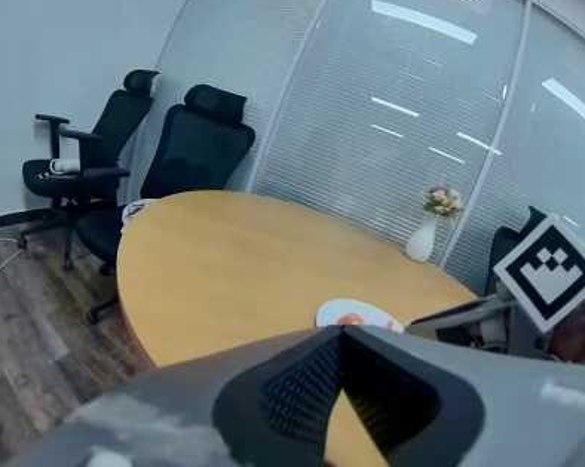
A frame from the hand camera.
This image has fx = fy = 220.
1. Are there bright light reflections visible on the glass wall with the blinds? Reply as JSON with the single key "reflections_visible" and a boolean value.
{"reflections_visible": true}
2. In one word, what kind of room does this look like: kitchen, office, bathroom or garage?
Office
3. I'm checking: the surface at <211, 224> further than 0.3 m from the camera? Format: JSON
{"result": true}
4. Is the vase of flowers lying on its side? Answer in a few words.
No, it's standing upright.
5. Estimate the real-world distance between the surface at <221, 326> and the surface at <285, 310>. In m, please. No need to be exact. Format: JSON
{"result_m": 0.09}
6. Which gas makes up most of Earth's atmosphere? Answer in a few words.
Nitrogen
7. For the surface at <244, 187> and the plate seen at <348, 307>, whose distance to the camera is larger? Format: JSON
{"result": "surface at <244, 187>"}
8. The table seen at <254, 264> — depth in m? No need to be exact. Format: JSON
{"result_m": 0.40}
